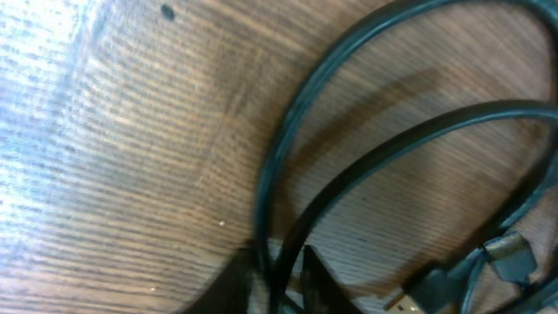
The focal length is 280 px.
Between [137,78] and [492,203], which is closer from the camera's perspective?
[137,78]

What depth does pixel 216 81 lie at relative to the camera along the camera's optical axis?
0.07 metres

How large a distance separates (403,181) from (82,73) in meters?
0.10

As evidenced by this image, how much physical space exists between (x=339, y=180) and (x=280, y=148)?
0.067ft

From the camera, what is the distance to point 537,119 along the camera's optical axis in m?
0.11

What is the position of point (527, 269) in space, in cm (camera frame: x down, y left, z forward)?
(4.6, -10.3, 11.6)

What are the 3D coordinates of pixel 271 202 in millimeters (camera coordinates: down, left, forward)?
(15, 3, 92)

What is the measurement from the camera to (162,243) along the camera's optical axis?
8.8 centimetres

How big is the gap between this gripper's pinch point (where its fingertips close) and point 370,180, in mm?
42

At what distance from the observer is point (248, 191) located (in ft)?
0.29

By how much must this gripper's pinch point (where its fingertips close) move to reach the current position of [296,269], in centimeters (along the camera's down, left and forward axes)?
(0.5, -0.7, 0.3)

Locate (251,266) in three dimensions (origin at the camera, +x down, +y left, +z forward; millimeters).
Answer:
(31, 8, 80)

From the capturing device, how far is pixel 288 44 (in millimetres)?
75

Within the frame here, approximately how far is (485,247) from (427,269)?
2.7 centimetres

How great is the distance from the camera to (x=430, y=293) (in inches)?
4.99

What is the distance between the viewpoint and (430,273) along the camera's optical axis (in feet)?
0.40

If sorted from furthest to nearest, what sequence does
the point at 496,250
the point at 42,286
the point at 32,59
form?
the point at 496,250 → the point at 42,286 → the point at 32,59

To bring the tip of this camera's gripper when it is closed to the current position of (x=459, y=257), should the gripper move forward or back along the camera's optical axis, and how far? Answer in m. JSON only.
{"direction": "forward", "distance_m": 0.032}

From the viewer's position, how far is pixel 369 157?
0.274 feet

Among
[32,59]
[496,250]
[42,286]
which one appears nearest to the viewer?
[32,59]

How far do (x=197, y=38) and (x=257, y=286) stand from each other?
60 mm

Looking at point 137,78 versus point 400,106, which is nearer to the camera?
point 137,78

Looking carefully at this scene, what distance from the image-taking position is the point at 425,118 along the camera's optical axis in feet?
0.31

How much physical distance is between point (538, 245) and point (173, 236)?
0.575 ft

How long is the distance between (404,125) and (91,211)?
0.10 m

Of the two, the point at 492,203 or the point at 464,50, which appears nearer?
the point at 464,50

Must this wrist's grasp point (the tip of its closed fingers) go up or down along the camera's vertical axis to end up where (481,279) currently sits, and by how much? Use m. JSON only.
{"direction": "down", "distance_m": 0.028}
